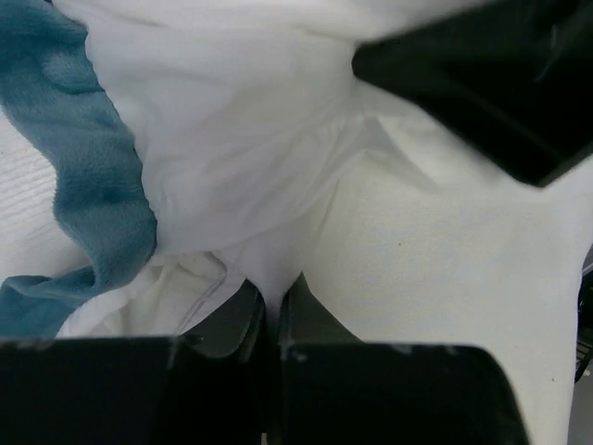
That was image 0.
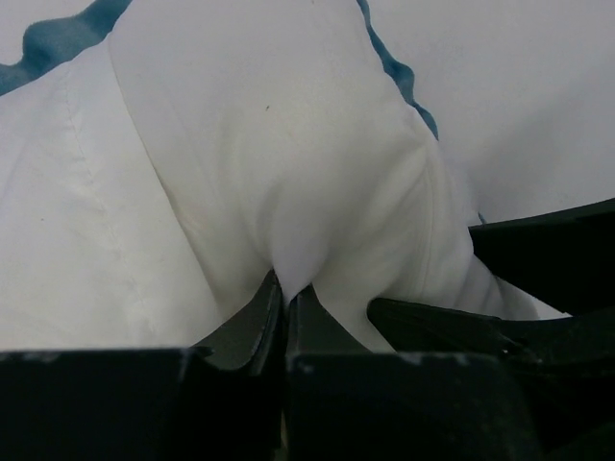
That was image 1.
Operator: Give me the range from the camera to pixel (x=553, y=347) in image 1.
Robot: 93 mm from the camera.
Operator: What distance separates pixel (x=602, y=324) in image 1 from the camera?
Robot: I'd estimate 88 mm.
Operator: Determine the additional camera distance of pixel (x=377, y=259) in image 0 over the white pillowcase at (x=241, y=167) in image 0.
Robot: Depth difference is 24 mm.
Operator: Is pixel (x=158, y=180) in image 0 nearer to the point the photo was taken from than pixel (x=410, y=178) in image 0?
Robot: Yes
